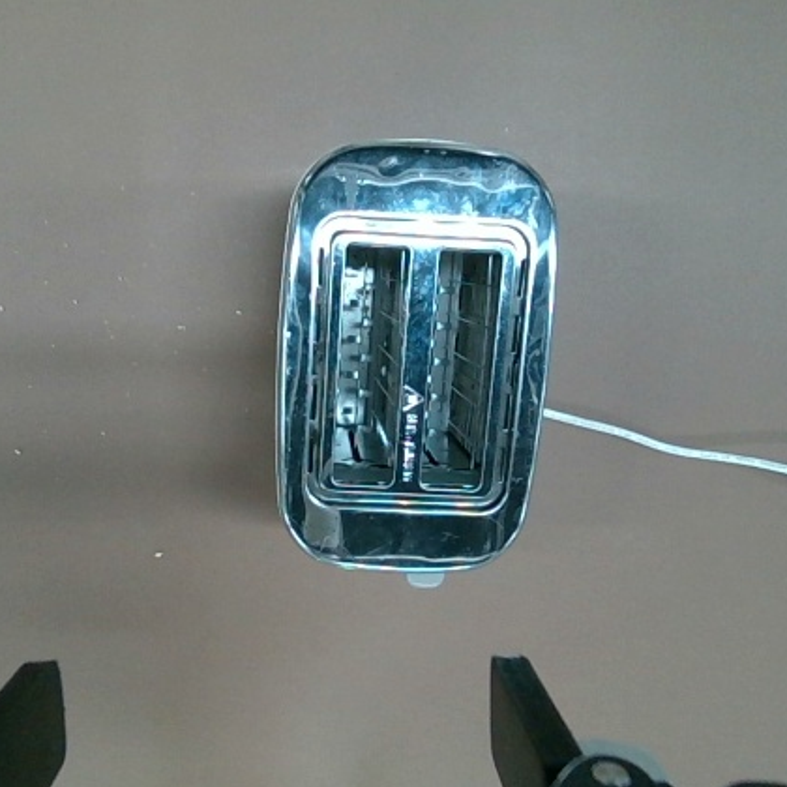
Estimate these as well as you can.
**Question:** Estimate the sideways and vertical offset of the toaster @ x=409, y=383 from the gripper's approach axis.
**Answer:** 2.4 in to the right, 1.8 in up

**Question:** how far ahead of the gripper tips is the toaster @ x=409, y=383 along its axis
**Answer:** about 9.9 in

